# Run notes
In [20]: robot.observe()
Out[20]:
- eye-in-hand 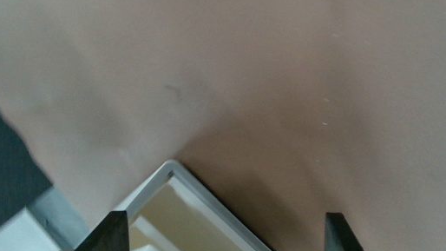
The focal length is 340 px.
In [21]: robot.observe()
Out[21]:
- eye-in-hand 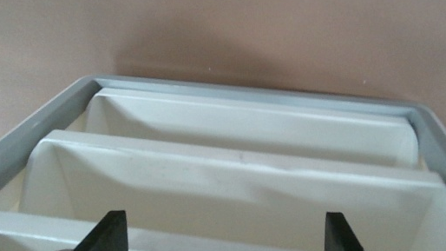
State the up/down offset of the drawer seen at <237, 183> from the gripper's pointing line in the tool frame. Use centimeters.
1.0 centimeters up
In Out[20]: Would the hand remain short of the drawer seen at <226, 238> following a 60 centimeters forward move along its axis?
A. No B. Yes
A. No
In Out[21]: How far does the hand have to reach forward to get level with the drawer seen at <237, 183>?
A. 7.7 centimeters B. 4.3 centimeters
B. 4.3 centimeters
